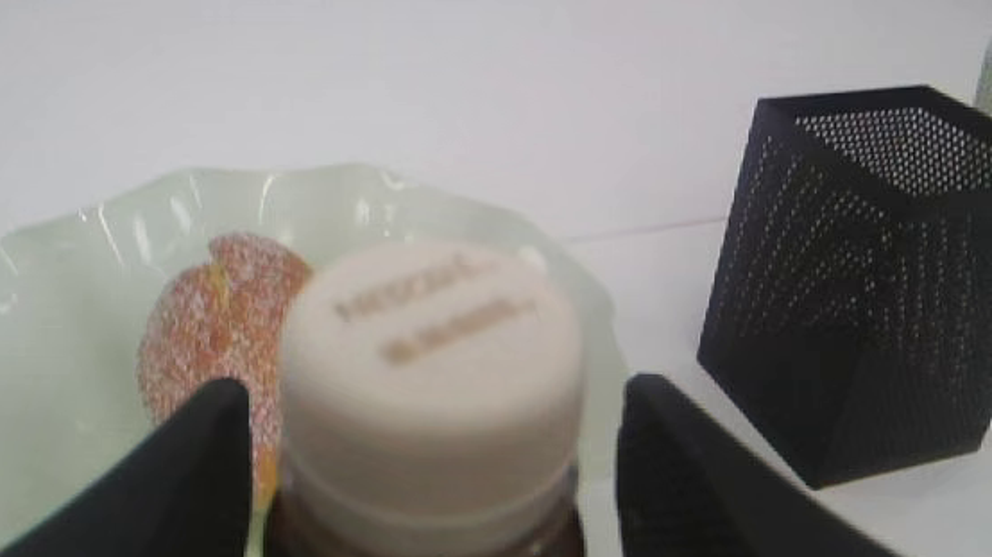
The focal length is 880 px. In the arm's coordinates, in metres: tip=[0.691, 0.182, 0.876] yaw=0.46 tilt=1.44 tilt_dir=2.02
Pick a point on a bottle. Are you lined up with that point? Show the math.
Bottle: at (425, 541)
Where the gripper would land, going straight down: below the image
Offset right in the image ≈ -0.003 m
Offset up in the image ≈ -0.031 m, ignoring height (the point only appears above the landing spot because of the viewpoint)
Image right, in the arm's axes = (cos(yaw), sin(yaw)) = (cos(0.46), sin(0.46)) = (0.896, 0.444)
Image up, in the arm's axes = (-sin(yaw), cos(yaw)) = (-0.444, 0.896)
Move = offset right × image right + offset up × image up = -0.003 × (0.896, 0.444) + (-0.031) × (-0.444, 0.896) = (0.011, -0.029) m
New position = tip + move = (0.691, 0.182) + (0.011, -0.029) = (0.702, 0.153) m
Distance to move = √(0.011² + (-0.029)²) = 0.031 m
Lined up (within 0.02 m)? 0.031 ≥ 0.02, so no
